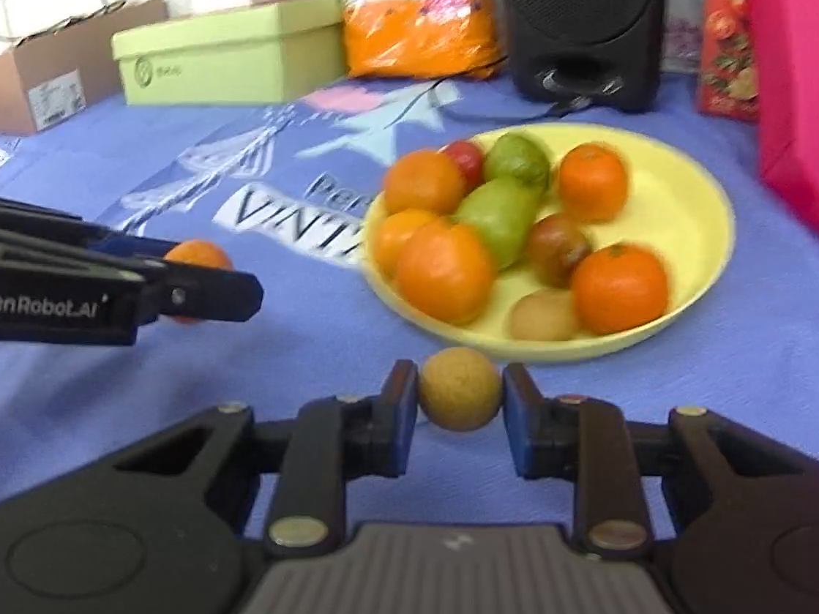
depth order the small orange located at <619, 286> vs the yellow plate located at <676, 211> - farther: the yellow plate
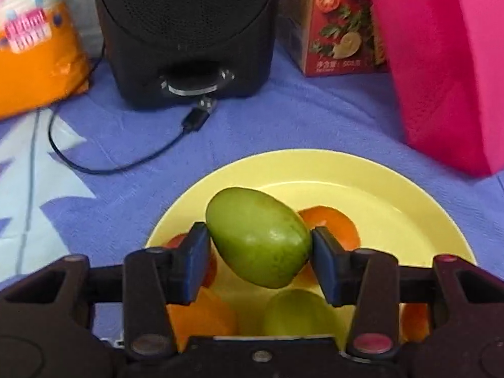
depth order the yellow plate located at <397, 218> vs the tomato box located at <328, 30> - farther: the tomato box
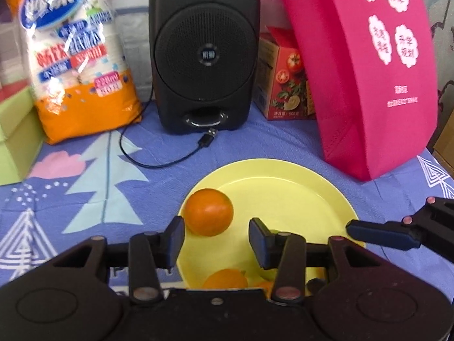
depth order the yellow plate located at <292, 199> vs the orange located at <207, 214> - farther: the yellow plate
